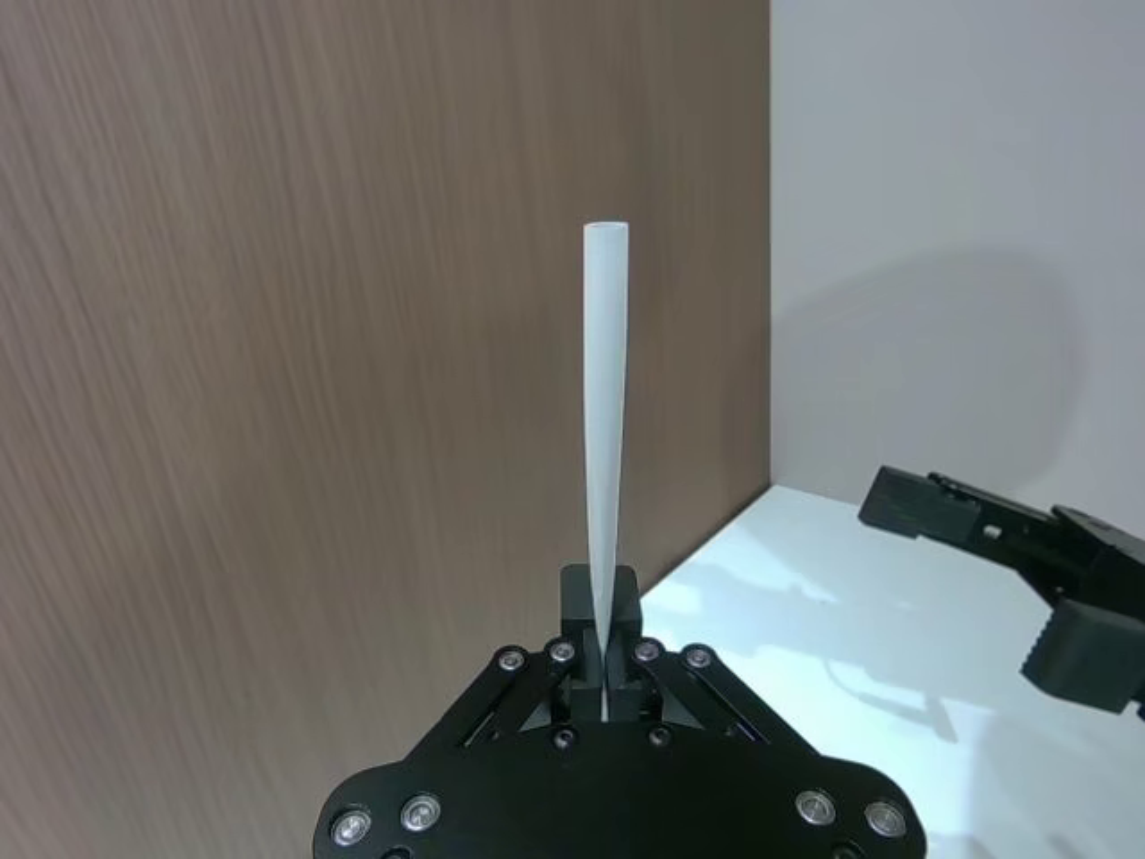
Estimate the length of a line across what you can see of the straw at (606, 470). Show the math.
Physical size ≈ 8.8 cm
Edge pixels: (606, 222), (606, 652)
Size in pixels = 652 − 222 = 430 px
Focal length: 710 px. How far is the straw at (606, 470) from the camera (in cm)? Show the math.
Distance = focal length × physical size ÷ size in pixels = 710 × 8.8 ÷ 430 = 14.5 cm
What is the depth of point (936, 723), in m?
0.47
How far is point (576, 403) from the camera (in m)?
0.51
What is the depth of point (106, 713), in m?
0.31
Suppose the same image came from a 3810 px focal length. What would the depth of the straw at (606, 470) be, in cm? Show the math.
Distance = focal length × physical size ÷ size in pixels = 3810 × 8.8 ÷ 430 = 78.0 cm
